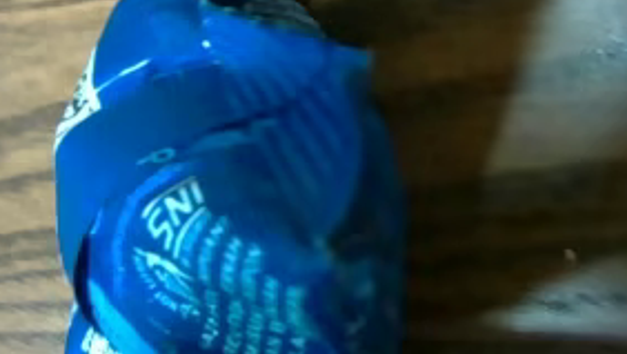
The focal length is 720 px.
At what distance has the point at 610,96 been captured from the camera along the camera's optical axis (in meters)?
0.078

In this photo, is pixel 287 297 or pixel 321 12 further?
pixel 321 12

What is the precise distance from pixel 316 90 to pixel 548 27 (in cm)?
2.6

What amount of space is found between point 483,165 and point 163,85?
39 millimetres

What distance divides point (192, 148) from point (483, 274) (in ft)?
0.138

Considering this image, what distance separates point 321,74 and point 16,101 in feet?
0.229

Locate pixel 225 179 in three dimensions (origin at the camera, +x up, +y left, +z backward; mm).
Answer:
(0, 8, -70)

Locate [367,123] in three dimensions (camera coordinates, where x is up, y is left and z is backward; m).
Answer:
(0.006, -0.006, -0.079)

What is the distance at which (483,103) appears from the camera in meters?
0.084

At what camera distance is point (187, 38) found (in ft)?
0.249

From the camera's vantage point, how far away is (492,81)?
0.272 ft

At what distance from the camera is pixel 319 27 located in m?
0.085

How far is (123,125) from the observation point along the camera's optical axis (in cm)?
7.5

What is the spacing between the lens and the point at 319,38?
0.258 feet

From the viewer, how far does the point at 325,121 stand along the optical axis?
0.246 feet

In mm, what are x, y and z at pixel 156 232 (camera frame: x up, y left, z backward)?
(-5, 15, -70)

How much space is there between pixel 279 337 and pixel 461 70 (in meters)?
0.037

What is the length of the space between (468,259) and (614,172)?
2.1 cm

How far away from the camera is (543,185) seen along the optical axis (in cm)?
8.4
